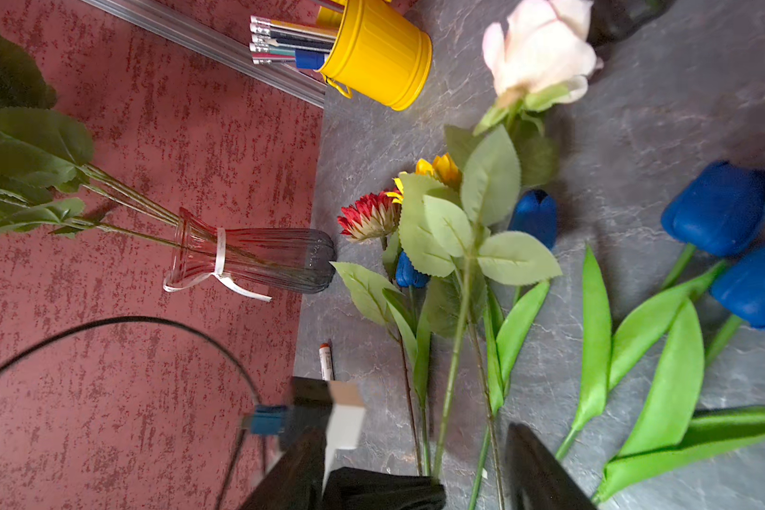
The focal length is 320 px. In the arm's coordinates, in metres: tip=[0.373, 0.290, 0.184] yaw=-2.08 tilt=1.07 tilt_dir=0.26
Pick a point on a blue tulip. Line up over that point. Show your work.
Blue tulip: at (713, 216)
Going straight down, the gripper lands at: (628, 393)
Offset right in the picture ≈ 0.057 m
Offset up in the picture ≈ 0.083 m
Picture right, in the arm's axes = (cos(yaw), sin(yaw)) = (cos(-2.08), sin(-2.08)) = (-0.487, -0.873)
Picture up, in the arm's axes = (-sin(yaw), cos(yaw)) = (0.873, -0.487)
Move = offset right × picture right + offset up × picture up = 0.057 × (-0.487, -0.873) + 0.083 × (0.873, -0.487) = (0.045, -0.090) m
Target = tip + move = (0.373, 0.290) + (0.045, -0.090) = (0.418, 0.200) m
Distance to move = √(0.045² + (-0.090)²) = 0.101 m
Lined up already (within 0.02 m)? 0.101 ≥ 0.02, so no
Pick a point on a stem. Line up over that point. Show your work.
Stem: at (688, 252)
Going straight down, the gripper lands at: (628, 393)
Offset right in the picture ≈ 0.042 m
Offset up in the picture ≈ 0.072 m
Picture right, in the arm's axes = (cos(yaw), sin(yaw)) = (cos(-2.08), sin(-2.08)) = (-0.487, -0.873)
Picture up, in the arm's axes = (-sin(yaw), cos(yaw)) = (0.873, -0.487)
Move = offset right × picture right + offset up × picture up = 0.042 × (-0.487, -0.873) + 0.072 × (0.873, -0.487) = (0.042, -0.072) m
Target = tip + move = (0.373, 0.290) + (0.042, -0.072) = (0.415, 0.218) m
Distance to move = √(0.042² + (-0.072)²) = 0.083 m
Lined up already (within 0.02 m)? 0.083 ≥ 0.02, so no
